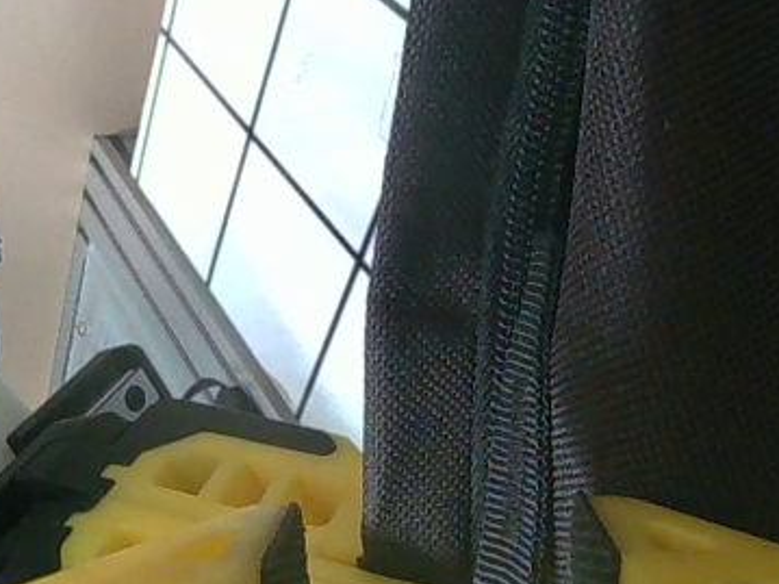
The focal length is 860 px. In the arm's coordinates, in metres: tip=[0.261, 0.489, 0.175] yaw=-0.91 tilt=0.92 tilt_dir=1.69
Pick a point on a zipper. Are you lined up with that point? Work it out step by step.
Zipper: at (513, 463)
Spot straight below the gripper: (551, 501)
Gap right in the picture ≈ -0.005 m
Gap up in the picture ≈ 0.003 m
Picture right, in the arm's axes = (cos(yaw), sin(yaw)) = (cos(-0.91), sin(-0.91)) = (0.614, -0.790)
Picture up, in the arm's axes = (-sin(yaw), cos(yaw)) = (0.790, 0.614)
Move = gap right × picture right + gap up × picture up = -0.005 × (0.614, -0.790) + 0.003 × (0.790, 0.614) = (-0.001, 0.006) m
Target = tip + move = (0.261, 0.489) + (-0.001, 0.006) = (0.260, 0.495) m
Length of the move = √((-0.001)² + 0.006²) = 0.006 m
Lined up (within 0.02 m)? 0.006 < 0.02, so yes
